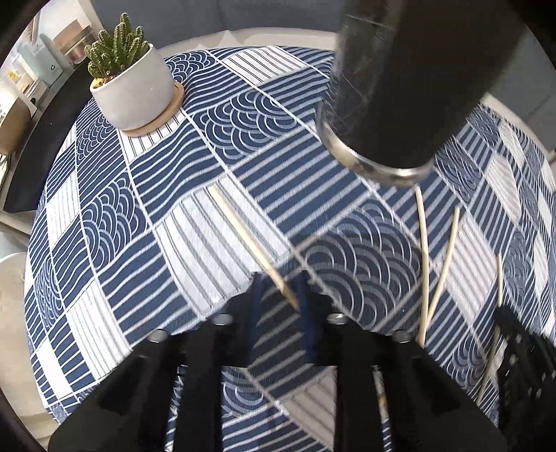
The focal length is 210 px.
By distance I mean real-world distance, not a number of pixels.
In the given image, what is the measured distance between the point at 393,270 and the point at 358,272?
2.7cm

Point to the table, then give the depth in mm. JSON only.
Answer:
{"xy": [104, 278], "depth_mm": 129}

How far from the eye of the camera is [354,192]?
0.477ft

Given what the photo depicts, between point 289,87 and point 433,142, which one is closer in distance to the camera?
point 433,142

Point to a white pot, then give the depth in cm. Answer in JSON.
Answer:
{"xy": [133, 87], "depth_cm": 11.9}

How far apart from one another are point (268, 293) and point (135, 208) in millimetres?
124

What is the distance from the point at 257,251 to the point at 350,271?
60 millimetres

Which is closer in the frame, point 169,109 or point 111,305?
point 111,305

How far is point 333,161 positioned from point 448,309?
0.15 m

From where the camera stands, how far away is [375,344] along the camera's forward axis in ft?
0.21

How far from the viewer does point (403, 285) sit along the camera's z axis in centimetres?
12.4

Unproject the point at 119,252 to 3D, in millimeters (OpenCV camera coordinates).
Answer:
(-126, 21, 135)

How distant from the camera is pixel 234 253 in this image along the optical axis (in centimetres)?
13.4

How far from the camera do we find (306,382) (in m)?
0.11

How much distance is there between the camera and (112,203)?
149 millimetres

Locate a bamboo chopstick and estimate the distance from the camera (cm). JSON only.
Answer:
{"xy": [243, 233], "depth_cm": 13.8}

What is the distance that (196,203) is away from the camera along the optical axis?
145 mm

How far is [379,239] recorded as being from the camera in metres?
0.14

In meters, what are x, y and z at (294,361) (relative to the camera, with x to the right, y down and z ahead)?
(0.011, 0.083, 0.113)

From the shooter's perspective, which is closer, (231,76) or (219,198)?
(219,198)
